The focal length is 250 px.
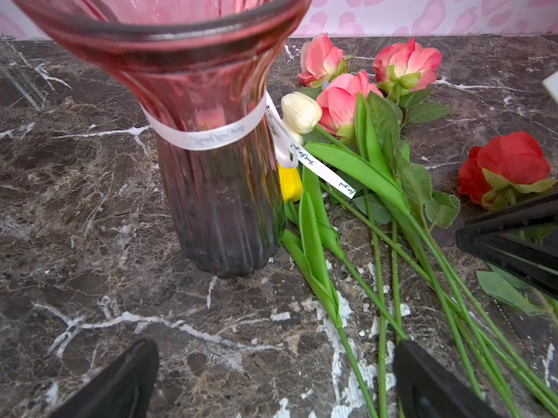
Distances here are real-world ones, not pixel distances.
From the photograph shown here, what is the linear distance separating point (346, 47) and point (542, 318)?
0.43 m

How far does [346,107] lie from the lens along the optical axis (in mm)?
256

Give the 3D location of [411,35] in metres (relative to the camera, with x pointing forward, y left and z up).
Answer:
(0.501, -0.260, 0.319)

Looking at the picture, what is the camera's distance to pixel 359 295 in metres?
0.25

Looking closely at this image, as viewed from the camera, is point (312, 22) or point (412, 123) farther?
point (312, 22)

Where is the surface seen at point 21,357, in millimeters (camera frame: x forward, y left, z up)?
(207, 217, -117)

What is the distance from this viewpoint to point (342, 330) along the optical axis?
8.60 inches

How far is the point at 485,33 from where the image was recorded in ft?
1.70

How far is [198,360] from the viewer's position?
0.703 ft

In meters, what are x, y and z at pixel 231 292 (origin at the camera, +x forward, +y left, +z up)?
(0.242, 0.046, -0.076)

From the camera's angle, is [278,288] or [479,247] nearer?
[479,247]

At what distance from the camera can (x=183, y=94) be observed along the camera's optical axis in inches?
3.38

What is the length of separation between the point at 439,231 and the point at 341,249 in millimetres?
124

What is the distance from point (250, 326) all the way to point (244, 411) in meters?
0.06

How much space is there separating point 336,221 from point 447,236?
0.12 meters

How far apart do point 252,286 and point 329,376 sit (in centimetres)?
9.8

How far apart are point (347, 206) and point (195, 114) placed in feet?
0.73

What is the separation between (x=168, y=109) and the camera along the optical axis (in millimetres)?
96

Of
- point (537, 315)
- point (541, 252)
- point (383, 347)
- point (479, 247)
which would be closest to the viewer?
point (541, 252)

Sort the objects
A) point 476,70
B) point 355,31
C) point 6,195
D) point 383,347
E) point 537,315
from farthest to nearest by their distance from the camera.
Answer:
point 355,31, point 476,70, point 6,195, point 537,315, point 383,347

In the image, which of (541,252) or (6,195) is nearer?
(541,252)

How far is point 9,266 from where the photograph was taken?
0.786ft

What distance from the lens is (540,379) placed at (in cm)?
22.5
